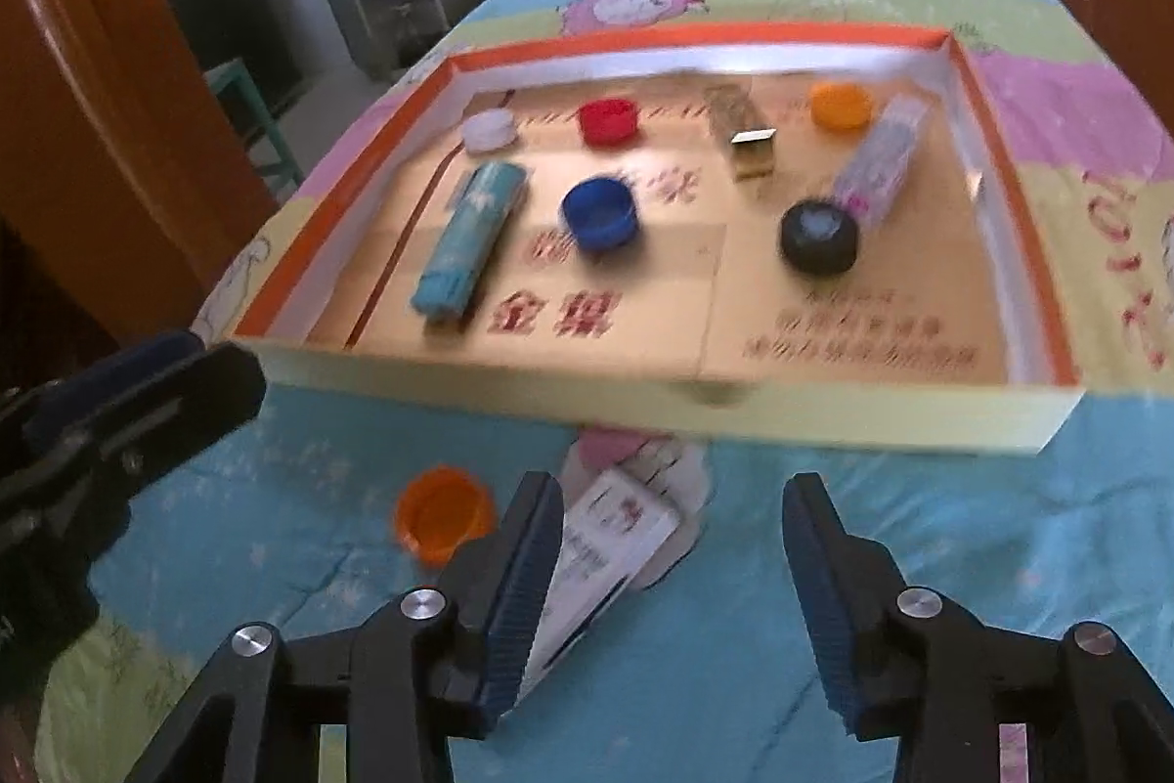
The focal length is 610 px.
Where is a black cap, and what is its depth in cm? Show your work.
Pixel: (821, 238)
Endpoints: (779, 237), (859, 237)
Span in the image = 859 - 779 = 80 px
True span ~ 2.9 cm
Depth = focal length * true span / span in the image = 610 * 2.9 / 80 = 22.1 cm
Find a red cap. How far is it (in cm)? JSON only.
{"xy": [609, 122], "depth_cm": 27.3}
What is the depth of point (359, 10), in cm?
165.4
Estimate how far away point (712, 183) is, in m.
0.247
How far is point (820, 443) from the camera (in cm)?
16.9
